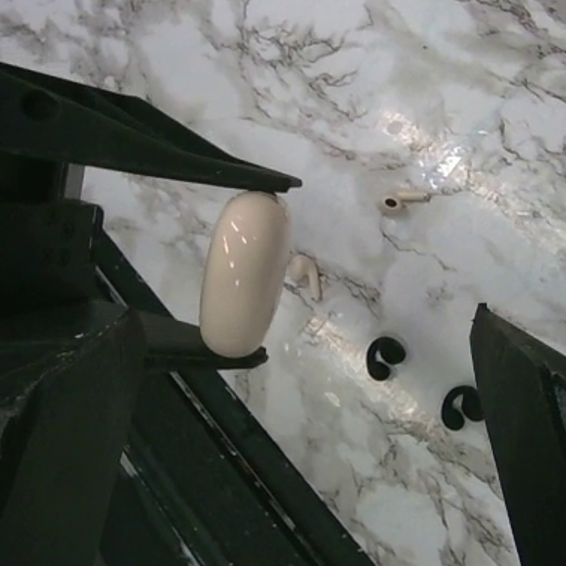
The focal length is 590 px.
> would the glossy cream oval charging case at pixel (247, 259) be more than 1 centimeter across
Yep
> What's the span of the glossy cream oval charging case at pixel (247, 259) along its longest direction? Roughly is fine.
5 centimeters
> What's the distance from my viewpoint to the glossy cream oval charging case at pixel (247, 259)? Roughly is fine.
17 centimeters
